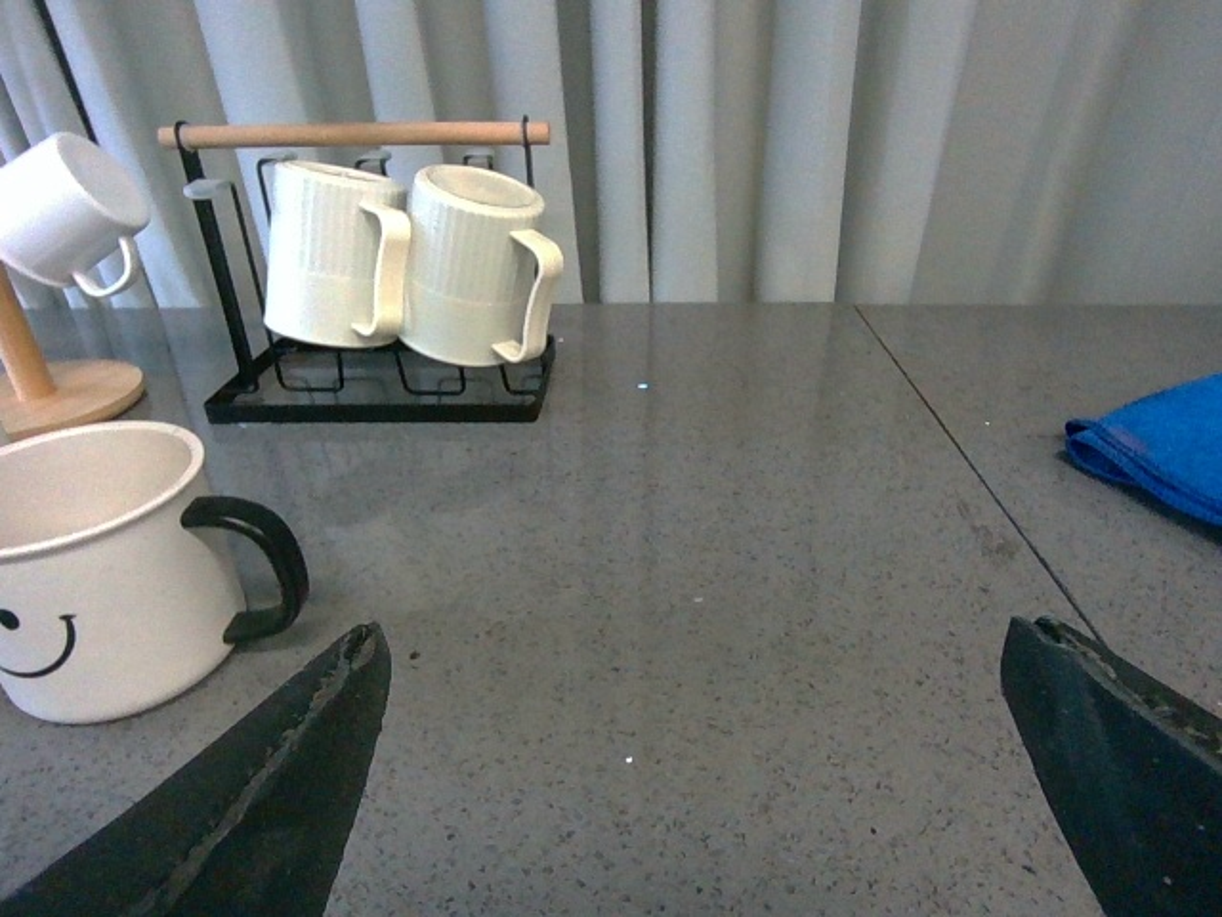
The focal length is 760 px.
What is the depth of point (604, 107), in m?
0.64
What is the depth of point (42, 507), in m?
0.31
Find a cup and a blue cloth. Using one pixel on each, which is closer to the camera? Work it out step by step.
Cup: pixel (121, 591), depth ≈ 26.4 cm
Blue cloth: pixel (1156, 444), depth ≈ 40.1 cm
Compare the depths: 26.4 < 40.1
Closer: cup
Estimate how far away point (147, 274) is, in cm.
72.6
